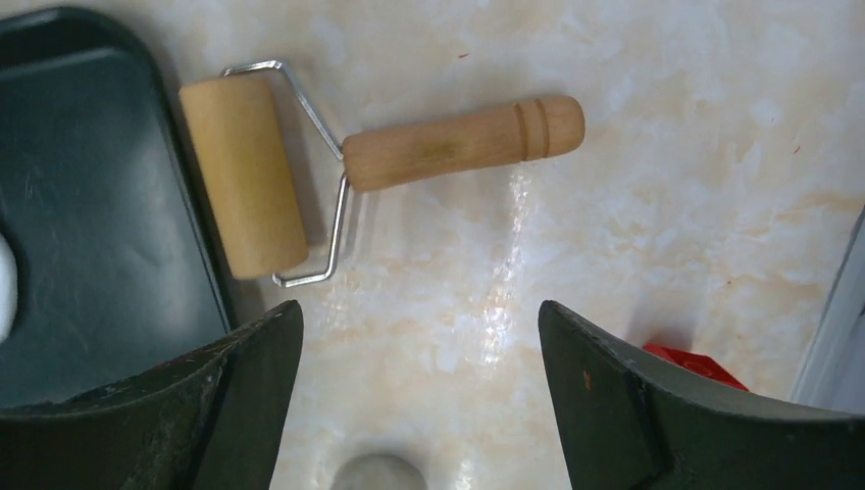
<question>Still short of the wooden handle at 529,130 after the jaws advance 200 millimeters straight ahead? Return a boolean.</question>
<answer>false</answer>
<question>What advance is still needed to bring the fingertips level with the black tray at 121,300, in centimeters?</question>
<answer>6.6 centimeters</answer>
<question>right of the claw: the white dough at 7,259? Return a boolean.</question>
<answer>false</answer>
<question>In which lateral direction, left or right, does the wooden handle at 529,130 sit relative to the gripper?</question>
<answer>right</answer>
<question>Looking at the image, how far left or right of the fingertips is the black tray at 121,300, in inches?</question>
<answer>left by 7.2 inches</answer>
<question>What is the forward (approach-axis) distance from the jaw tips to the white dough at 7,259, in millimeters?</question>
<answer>78 millimeters</answer>
